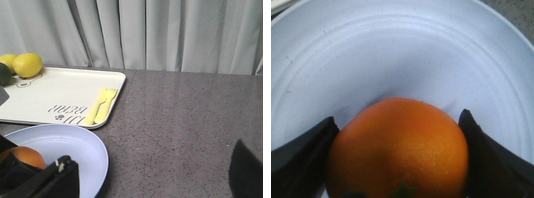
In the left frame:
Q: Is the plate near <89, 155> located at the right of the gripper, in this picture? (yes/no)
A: no
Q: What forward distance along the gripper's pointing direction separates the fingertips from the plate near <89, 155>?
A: 25.1 cm along the approach axis.
